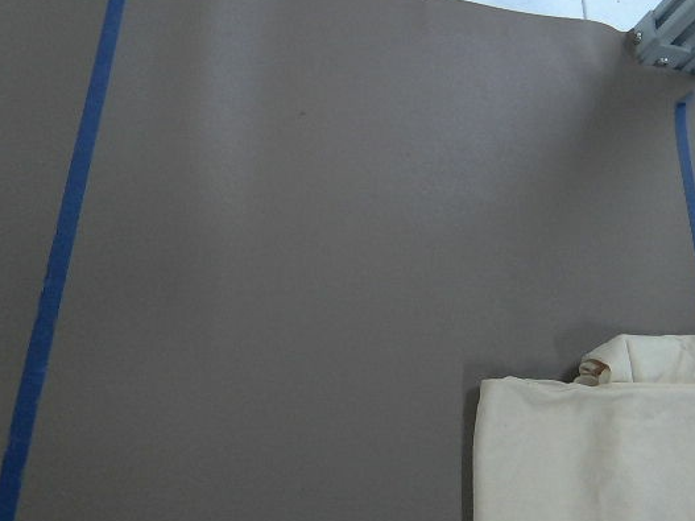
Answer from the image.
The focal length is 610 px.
What distance separates point (430,190) from the camera, in cm? Answer in a sentence.
Answer:
Looking through the camera, point (430,190) is about 38.2cm away.
Which one is more in the foreground, point (594,180) or point (431,300)? Answer in a sentence.
Answer:
The nearer to the camera, of point (594,180) and point (431,300), is point (431,300).
Is point (406,313) more distant from the camera than 20cm? Yes or no?
Answer:
yes
In this picture, how far from the camera is point (533,187), in cm? Answer in a sentence.
Answer:
Point (533,187) lies at roughly 39.9cm from the camera.
Tell me the distance between point (603,257) and point (592,420). I need it in cm. Answer in a sentence.
Answer:
Taking depth into account, point (603,257) and point (592,420) are 10.6cm apart.
